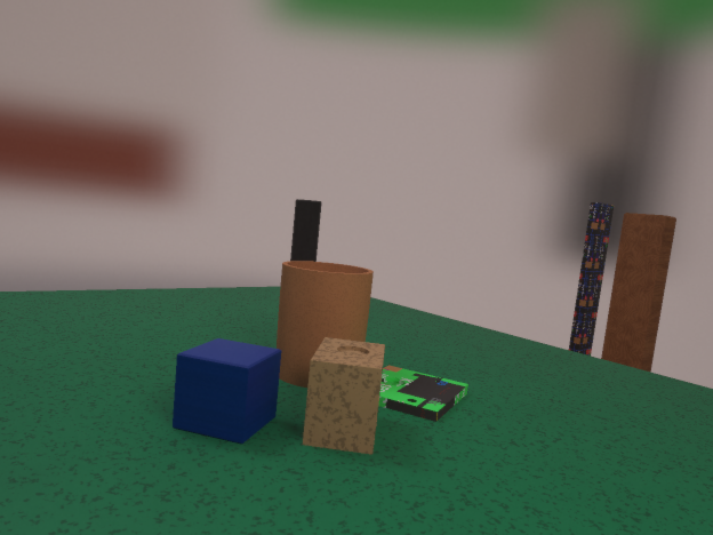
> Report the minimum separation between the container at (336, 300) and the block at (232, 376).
8 centimetres.
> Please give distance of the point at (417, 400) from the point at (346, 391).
12 centimetres.
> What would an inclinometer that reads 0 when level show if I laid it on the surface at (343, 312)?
89°.
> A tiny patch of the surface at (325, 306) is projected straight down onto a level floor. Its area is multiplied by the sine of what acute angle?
1°.
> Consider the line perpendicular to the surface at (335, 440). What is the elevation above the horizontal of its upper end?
0°.
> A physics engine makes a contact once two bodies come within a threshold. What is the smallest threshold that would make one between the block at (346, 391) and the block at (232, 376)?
3 centimetres.
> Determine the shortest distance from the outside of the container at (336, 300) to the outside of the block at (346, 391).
5 centimetres.
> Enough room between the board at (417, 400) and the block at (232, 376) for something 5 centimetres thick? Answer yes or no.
Yes.
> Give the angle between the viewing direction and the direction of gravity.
84°.
